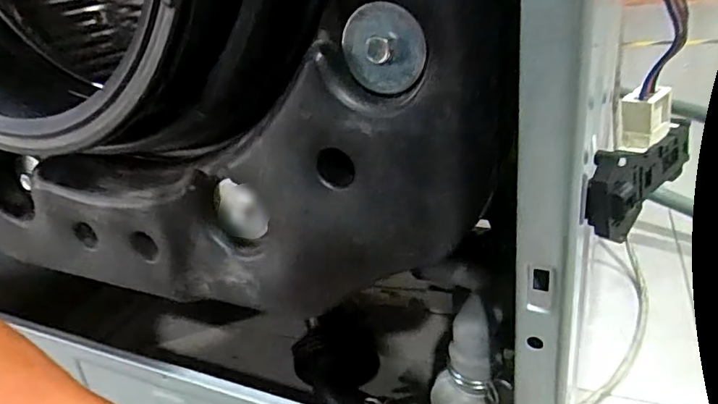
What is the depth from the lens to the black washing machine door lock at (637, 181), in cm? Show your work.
Opposite edges: (687, 121), (594, 233)
Physical size across the view ≈ 7.6 cm
Apparent size = √((687 - 594)² + (233 - 121)²) = 146 px
Focal length ≈ 540 px
Distance from the camera = focal length × physical size / apparent size = 540 × 7.6 / 146 = 28.1 cm
